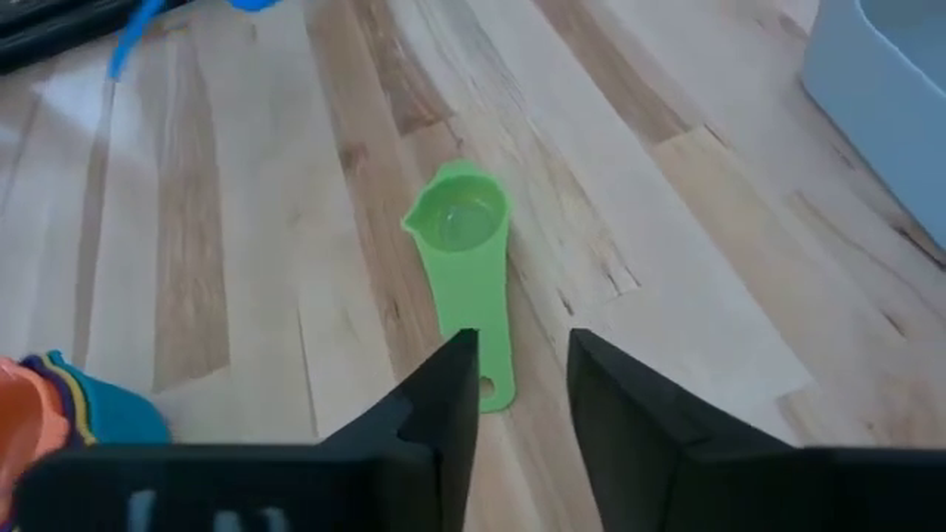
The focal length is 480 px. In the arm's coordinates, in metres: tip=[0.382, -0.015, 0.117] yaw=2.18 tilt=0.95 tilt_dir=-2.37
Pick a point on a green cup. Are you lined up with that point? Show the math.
Green cup: at (466, 266)
Going straight down, the gripper lands at: (563, 459)
Offset right in the picture: about -0.038 m
Offset up in the picture: about 0.087 m
Picture right, in the arm's axes = (cos(yaw), sin(yaw)) = (cos(2.18), sin(2.18)) = (-0.572, 0.820)
Picture up, in the arm's axes = (-sin(yaw), cos(yaw)) = (-0.820, -0.572)
Move = offset right * picture right + offset up * picture up = -0.038 * (-0.572, 0.820) + 0.087 * (-0.820, -0.572) = (-0.050, -0.081) m
New position = tip + move = (0.382, -0.015) + (-0.050, -0.081) = (0.332, -0.096) m
Distance to move = sqrt((-0.050)^2 + (-0.081)^2) = 0.095 m
Lined up (within 0.02 m)? 0.095 >= 0.02, so no
